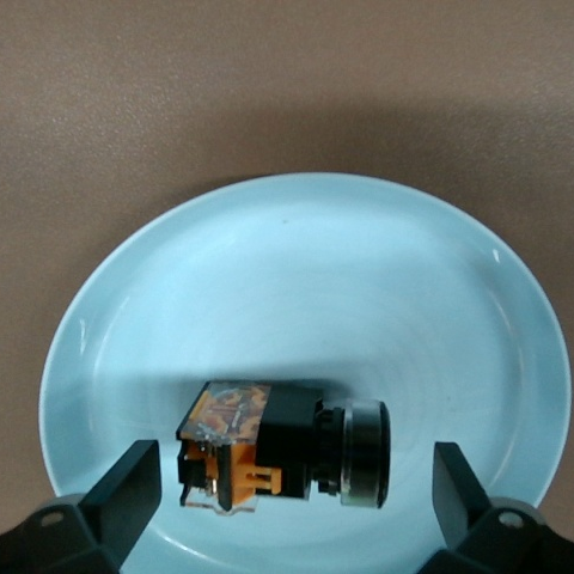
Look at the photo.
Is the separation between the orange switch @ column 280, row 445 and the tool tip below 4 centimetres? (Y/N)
Y.
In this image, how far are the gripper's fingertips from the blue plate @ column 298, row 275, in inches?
2.7 inches.
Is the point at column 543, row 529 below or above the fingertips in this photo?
Below.
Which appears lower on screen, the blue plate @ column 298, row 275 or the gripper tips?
The gripper tips.
